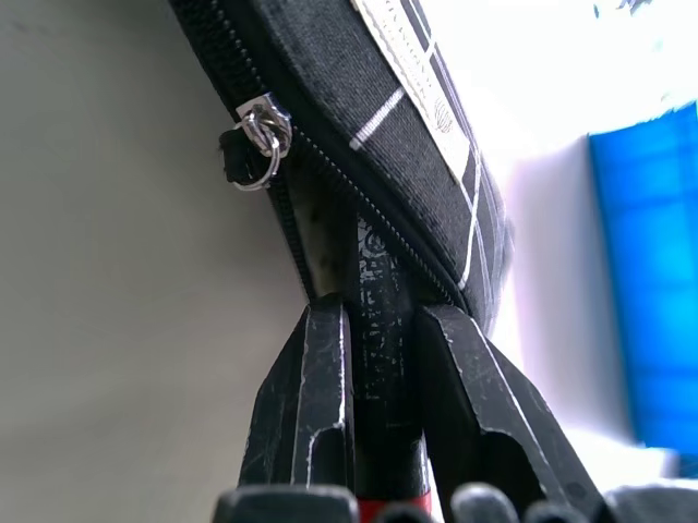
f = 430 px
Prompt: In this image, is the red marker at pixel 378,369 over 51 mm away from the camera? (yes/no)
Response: yes

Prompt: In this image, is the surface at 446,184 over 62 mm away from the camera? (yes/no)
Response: yes

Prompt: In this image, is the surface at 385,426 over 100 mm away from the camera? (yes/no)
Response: no

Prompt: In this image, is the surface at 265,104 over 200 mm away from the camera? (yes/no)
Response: no

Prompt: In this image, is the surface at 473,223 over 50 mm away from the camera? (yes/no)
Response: yes

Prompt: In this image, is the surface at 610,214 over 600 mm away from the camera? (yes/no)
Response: no

